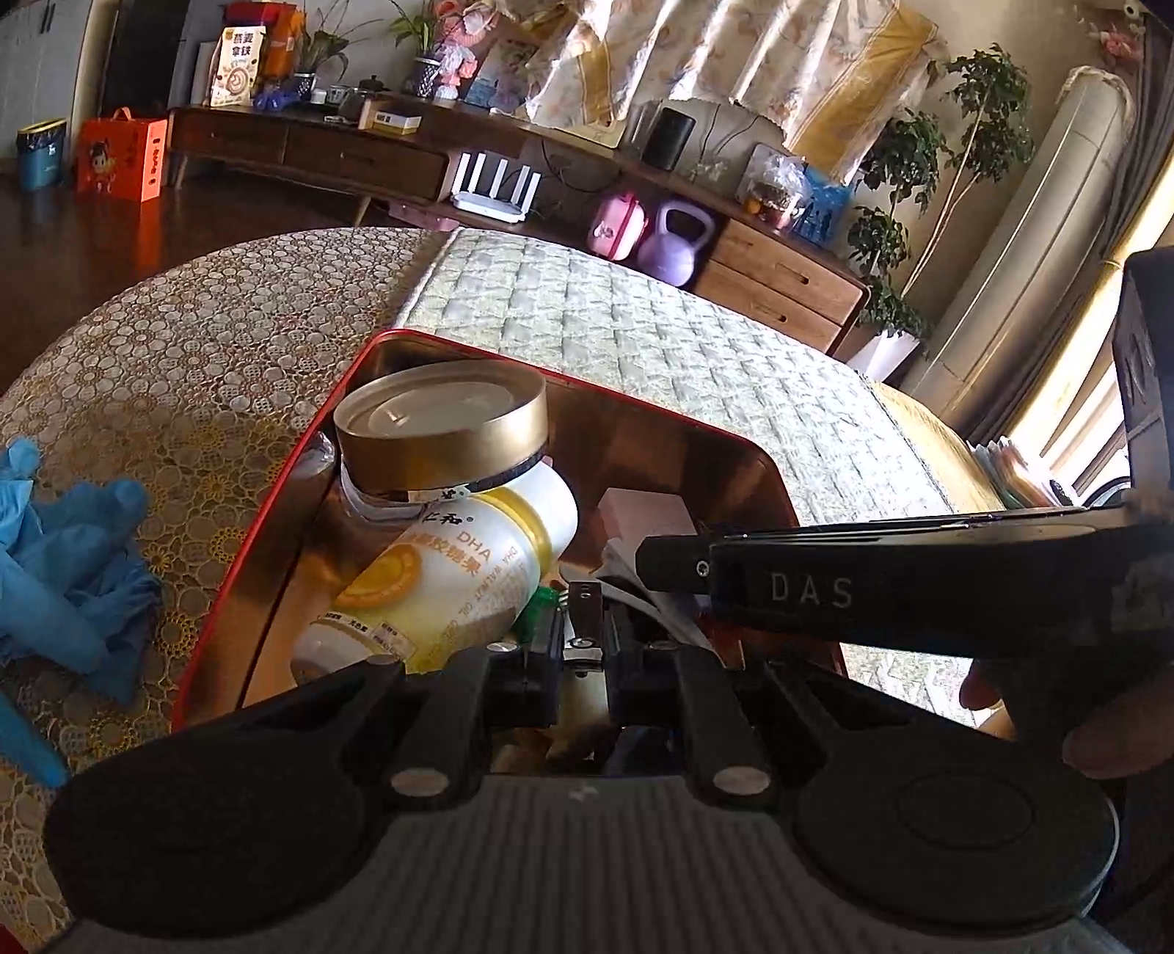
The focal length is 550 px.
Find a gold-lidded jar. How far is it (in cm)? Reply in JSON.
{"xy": [425, 432], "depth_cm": 15.7}
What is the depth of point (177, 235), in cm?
117.7
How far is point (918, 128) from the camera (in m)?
1.171
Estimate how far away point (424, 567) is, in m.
0.143
